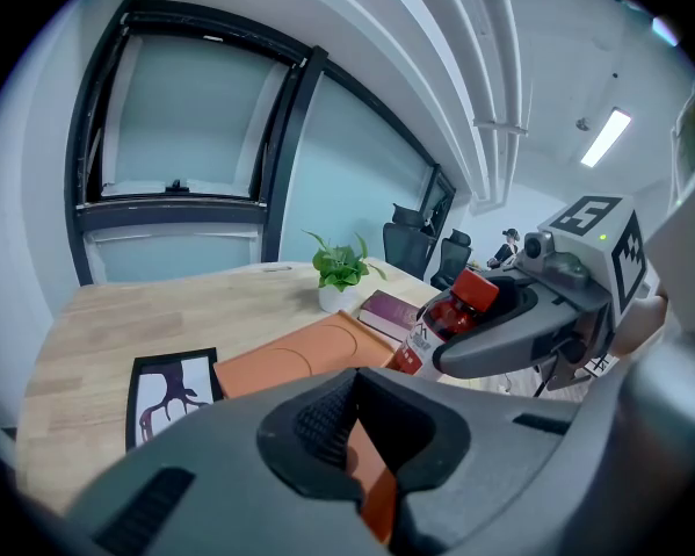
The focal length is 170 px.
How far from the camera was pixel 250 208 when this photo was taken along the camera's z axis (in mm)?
744

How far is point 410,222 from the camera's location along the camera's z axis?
133.5cm

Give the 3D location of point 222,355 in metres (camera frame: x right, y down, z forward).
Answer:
(-0.223, 0.136, 0.258)

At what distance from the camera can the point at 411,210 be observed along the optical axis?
4.347ft

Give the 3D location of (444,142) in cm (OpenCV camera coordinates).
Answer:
(82.1, -117.3, 116.4)

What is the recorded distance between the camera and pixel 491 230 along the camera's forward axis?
271.5 centimetres

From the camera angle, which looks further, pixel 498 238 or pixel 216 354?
pixel 498 238

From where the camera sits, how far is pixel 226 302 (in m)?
0.39

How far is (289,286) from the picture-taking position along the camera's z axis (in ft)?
1.77

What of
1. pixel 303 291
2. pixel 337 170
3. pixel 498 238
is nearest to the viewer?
pixel 303 291

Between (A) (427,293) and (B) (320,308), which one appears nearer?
(B) (320,308)

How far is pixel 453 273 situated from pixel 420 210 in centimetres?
90.6

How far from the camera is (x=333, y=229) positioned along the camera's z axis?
1.25 m

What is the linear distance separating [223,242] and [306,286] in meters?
0.56

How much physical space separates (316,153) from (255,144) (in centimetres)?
34.1

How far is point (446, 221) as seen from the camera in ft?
8.29

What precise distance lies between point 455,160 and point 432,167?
0.34 metres
